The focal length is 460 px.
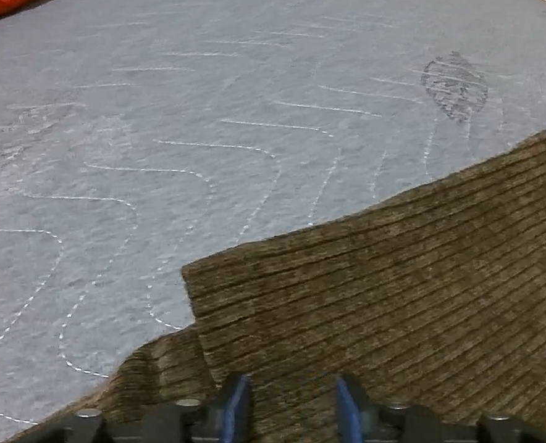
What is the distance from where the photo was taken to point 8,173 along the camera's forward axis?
12.64 inches

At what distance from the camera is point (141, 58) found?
447 mm

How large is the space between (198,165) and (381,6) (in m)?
0.418

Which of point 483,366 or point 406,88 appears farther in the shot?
point 406,88

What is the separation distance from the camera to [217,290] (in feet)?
0.539

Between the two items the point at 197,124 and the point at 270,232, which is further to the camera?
the point at 197,124

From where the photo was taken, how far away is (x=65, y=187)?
1.010 ft

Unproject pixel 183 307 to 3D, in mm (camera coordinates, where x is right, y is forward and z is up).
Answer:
(-48, 241, -45)

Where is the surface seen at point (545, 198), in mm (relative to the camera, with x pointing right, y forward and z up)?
(152, 226, 16)

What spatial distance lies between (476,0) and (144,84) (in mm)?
585

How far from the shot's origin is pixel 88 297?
24.3 cm

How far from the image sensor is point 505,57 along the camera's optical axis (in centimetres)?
50.4

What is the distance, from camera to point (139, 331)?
0.230m

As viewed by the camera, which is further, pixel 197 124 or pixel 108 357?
pixel 197 124

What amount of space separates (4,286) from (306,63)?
13.27 inches

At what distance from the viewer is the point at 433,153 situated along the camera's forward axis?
34.4 centimetres

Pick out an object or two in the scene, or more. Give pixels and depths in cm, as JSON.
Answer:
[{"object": "grey mattress", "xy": [183, 76], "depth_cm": 41.7}, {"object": "olive corduroy pants", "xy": [491, 292], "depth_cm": 19.1}]

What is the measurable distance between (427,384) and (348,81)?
0.319 m
